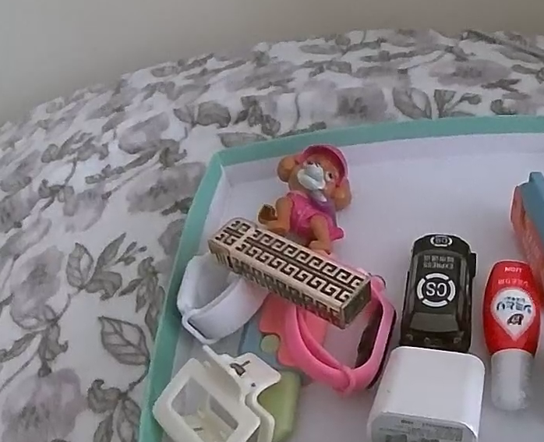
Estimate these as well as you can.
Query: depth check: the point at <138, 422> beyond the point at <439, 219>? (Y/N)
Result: N
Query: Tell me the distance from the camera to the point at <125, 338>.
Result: 28.5cm
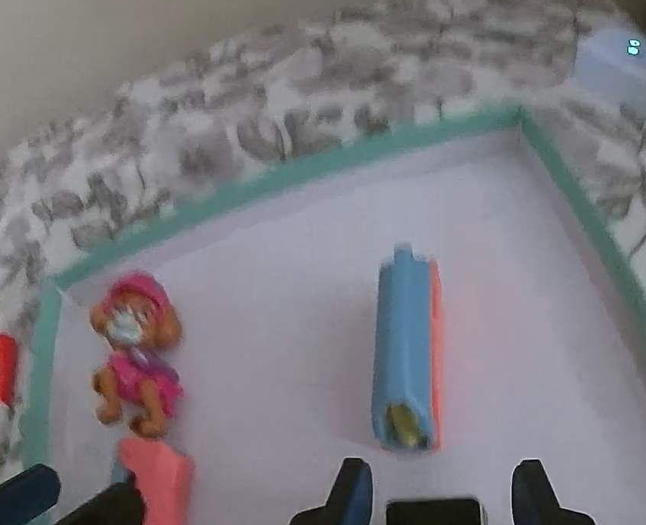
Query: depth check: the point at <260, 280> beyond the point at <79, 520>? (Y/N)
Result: Y
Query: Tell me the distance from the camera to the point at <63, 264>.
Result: 31.7cm
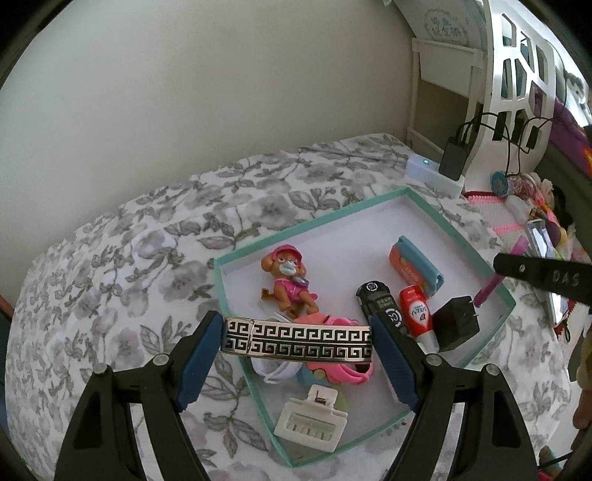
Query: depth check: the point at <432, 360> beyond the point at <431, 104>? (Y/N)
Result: N
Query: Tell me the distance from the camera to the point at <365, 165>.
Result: 39.4cm
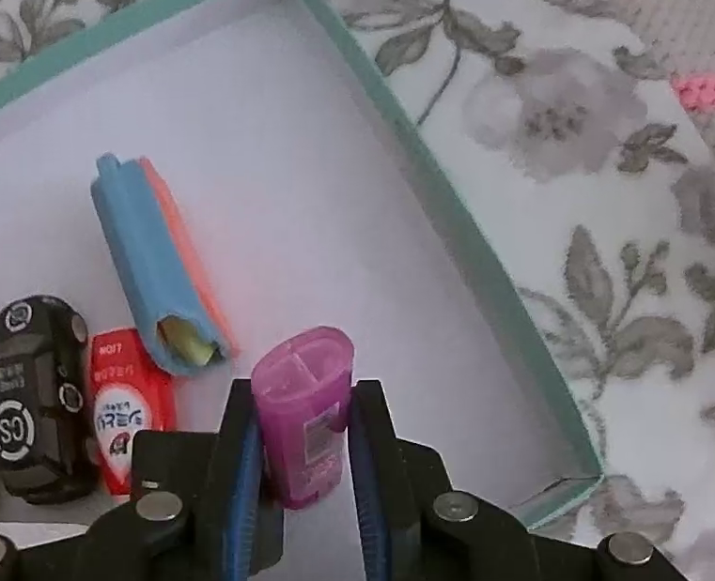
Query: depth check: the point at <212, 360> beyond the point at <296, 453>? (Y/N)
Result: Y
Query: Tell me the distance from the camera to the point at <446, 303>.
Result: 18.5cm
